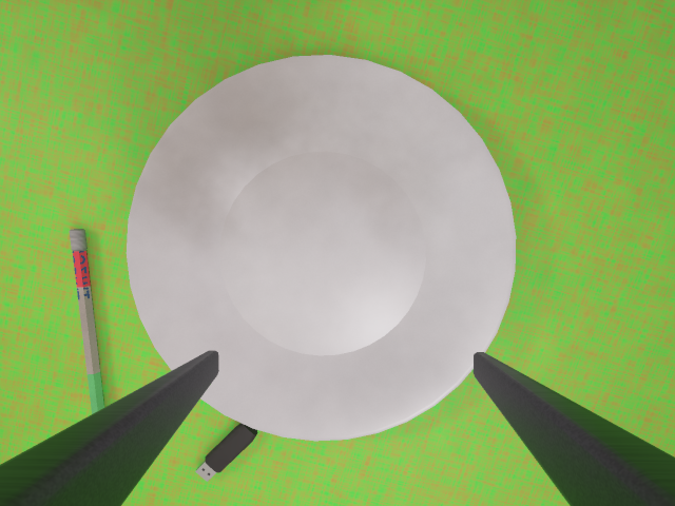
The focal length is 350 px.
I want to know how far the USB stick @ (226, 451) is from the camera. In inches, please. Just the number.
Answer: 9.9
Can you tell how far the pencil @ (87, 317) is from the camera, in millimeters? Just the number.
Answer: 240
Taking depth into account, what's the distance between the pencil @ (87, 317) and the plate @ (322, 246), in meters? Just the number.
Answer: 0.170
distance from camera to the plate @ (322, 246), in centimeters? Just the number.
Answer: 23.8
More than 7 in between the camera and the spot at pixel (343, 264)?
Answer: Yes.
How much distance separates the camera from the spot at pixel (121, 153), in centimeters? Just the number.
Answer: 23.4
